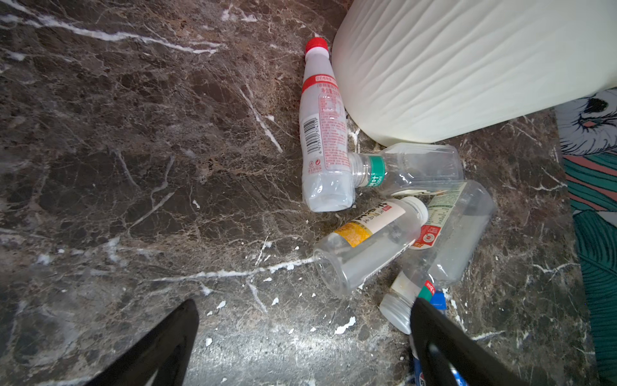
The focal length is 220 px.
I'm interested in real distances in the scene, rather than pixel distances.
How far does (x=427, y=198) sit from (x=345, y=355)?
240mm

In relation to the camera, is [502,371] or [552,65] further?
[552,65]

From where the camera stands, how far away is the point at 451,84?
19.5 cm

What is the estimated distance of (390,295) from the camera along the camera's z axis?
259 millimetres

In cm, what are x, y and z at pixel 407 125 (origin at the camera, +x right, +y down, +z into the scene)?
(12.7, -7.0, 26.3)

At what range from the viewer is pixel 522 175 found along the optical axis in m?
0.462

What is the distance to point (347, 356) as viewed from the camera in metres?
0.251

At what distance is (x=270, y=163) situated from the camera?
0.254 metres

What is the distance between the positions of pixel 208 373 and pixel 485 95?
34.1cm

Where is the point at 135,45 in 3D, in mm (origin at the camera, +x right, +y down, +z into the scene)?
(-169, -134, 219)

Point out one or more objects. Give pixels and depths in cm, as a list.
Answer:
- red-capped bottle (324, 133): 22.4 cm

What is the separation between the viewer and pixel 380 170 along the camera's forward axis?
0.849 ft

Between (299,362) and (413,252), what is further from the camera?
(413,252)

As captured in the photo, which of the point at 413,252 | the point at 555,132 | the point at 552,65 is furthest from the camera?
the point at 555,132

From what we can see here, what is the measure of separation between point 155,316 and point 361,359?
228 millimetres

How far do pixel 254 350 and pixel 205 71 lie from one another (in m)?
0.281

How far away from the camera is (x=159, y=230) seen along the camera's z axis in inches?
7.97

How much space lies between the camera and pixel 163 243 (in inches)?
7.95
